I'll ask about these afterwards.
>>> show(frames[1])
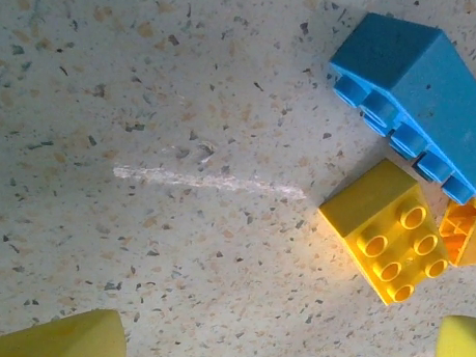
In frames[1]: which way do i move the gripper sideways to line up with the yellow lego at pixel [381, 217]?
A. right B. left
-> A
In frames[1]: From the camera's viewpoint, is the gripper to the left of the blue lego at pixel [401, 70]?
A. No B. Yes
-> B
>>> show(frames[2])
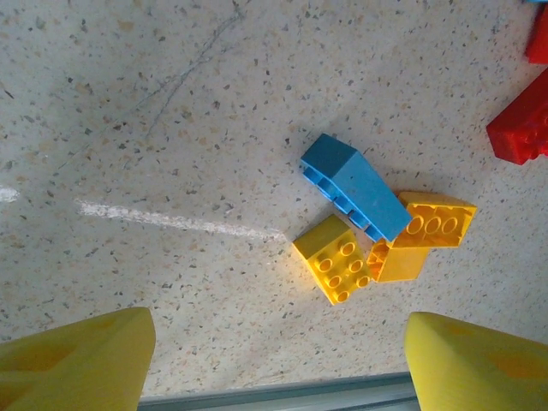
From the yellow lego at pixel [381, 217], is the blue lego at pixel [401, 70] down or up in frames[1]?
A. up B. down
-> A
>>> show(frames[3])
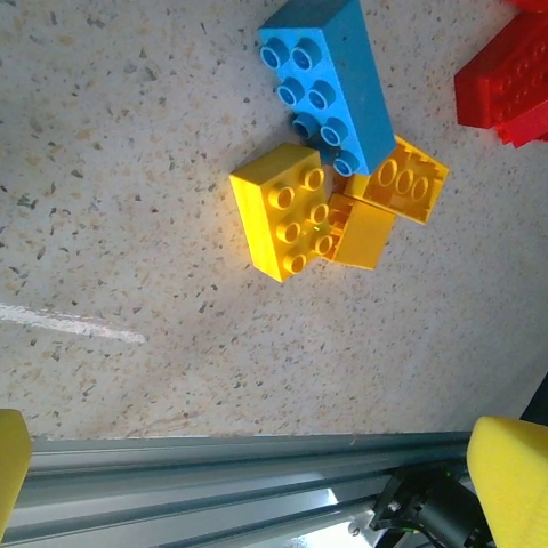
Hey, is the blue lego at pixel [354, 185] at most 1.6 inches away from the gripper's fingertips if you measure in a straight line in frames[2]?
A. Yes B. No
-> B
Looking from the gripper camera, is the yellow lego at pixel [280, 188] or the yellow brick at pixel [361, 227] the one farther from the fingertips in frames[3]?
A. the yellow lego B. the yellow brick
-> B
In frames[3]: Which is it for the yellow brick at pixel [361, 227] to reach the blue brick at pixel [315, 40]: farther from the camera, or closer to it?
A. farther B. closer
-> B
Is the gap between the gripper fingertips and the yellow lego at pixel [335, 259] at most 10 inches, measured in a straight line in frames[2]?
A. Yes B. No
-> A
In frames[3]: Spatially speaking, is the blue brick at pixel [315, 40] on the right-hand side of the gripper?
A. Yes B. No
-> A
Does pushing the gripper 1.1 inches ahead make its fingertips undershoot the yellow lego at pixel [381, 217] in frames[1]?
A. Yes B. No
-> A
